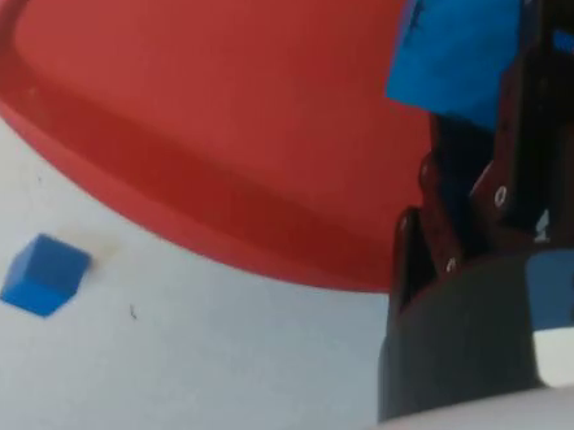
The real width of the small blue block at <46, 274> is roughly 1.5 in.
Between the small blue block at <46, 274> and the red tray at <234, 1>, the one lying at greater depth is the small blue block.
